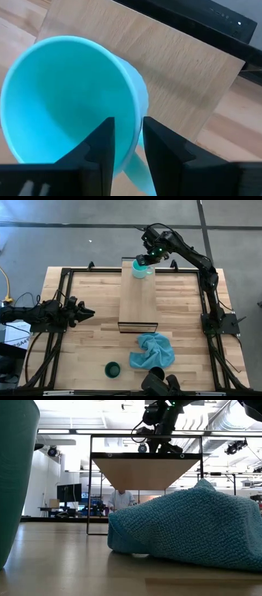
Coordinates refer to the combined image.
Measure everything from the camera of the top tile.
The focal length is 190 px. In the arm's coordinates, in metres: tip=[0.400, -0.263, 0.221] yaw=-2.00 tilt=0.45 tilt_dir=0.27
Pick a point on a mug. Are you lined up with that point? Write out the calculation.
Mug: pixel (69, 98)
Spot straight below the gripper: (148, 110)
Offset right in the image ≈ -0.052 m
Offset up in the image ≈ 0.013 m
Image right, in the arm's axes = (cos(yaw), sin(yaw)) = (cos(-2.00), sin(-2.00)) = (-0.416, -0.909)
Image up, in the arm's axes = (-sin(yaw), cos(yaw)) = (0.909, -0.416)
Move = offset right · image right + offset up · image up = -0.052 · (-0.416, -0.909) + 0.013 · (0.909, -0.416) = (0.033, 0.042) m
New position = tip + move = (0.400, -0.263) + (0.033, 0.042) = (0.433, -0.221) m
Length of the move = √(0.033² + 0.042²) = 0.053 m
Lined up (within 0.02 m)? 0.053 ≥ 0.02, so no
